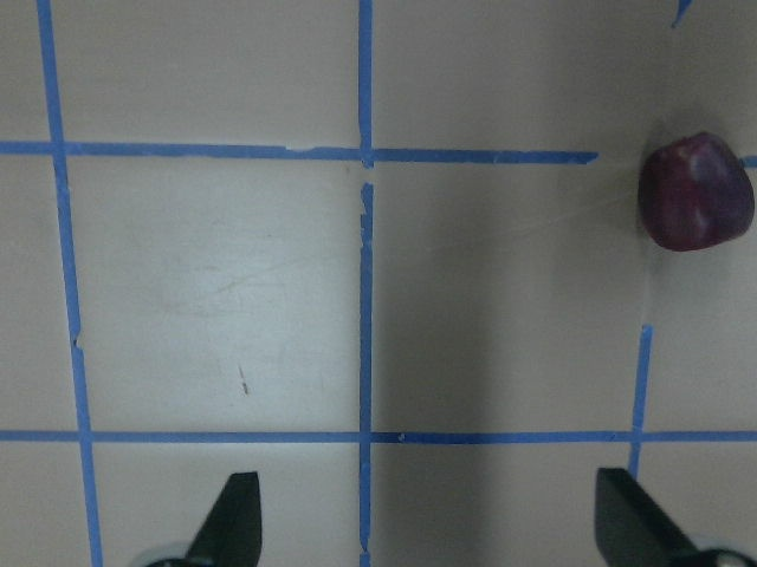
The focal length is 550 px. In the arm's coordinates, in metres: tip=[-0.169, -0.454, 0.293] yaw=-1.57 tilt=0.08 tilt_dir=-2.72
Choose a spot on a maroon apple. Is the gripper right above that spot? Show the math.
Maroon apple: at (694, 188)
Going straight down, the gripper lands at: (387, 290)
Offset right in the picture ~ 0.216 m
Offset up in the picture ~ 0.079 m
Picture right, in the arm's axes = (cos(yaw), sin(yaw)) = (cos(-1.57), sin(-1.57)) = (0.001, -1.000)
Picture up, in the arm's axes = (-sin(yaw), cos(yaw)) = (1.000, 0.001)
Move = offset right * picture right + offset up * picture up = 0.216 * (0.001, -1.000) + 0.079 * (1.000, 0.001) = (0.079, -0.216) m
Target = tip + move = (-0.169, -0.454) + (0.079, -0.216) = (-0.090, -0.670) m
Distance to move = sqrt(0.079**2 + (-0.216)**2) = 0.230 m
Lined up (within 0.02 m)? 0.230 >= 0.02, so no
